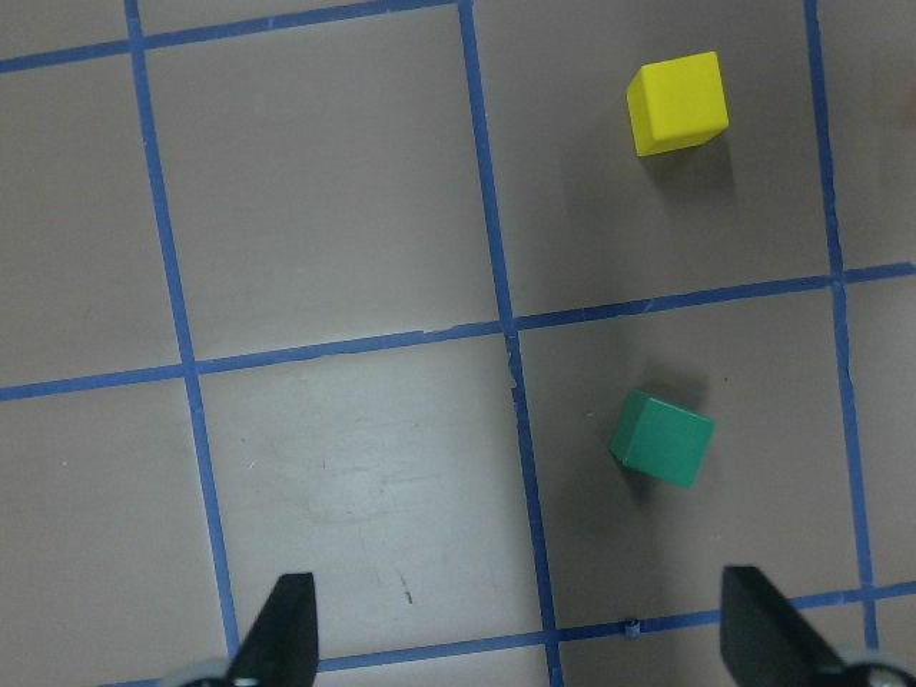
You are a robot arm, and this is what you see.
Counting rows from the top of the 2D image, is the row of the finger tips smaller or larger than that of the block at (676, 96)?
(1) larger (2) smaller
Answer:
(1)
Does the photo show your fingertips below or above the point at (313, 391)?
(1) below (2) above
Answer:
(1)
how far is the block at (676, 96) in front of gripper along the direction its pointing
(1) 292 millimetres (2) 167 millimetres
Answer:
(1)
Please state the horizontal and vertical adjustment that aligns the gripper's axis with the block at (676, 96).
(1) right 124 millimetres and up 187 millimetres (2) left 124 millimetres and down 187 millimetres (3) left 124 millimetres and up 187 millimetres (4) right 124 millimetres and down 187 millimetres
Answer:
(1)
